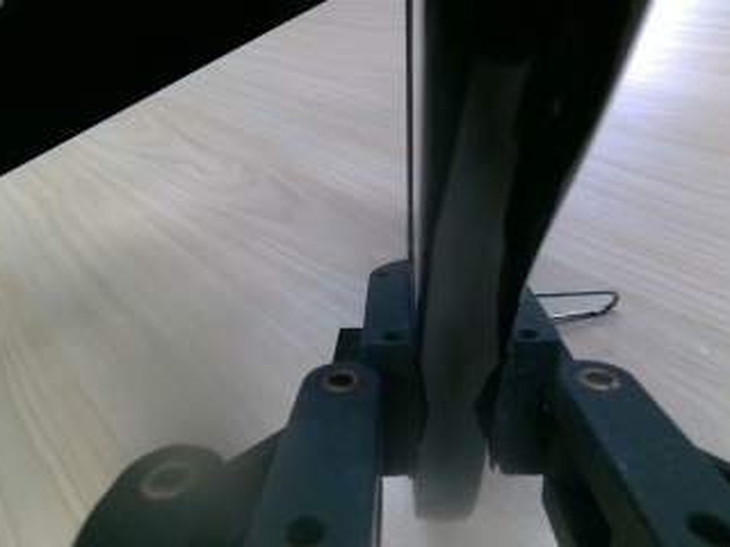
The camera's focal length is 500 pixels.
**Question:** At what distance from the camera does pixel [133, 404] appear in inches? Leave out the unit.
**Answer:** 9.0

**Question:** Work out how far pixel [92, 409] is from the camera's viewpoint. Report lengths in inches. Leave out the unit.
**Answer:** 9.2

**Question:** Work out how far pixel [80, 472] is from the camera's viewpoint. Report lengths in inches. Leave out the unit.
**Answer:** 8.3

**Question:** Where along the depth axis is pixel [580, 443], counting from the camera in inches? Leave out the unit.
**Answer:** 2.5

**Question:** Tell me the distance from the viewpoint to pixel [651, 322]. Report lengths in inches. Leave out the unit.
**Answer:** 7.6

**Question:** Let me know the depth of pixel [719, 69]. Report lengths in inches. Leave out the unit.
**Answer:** 11.7

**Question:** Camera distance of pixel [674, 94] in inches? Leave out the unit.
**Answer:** 11.4

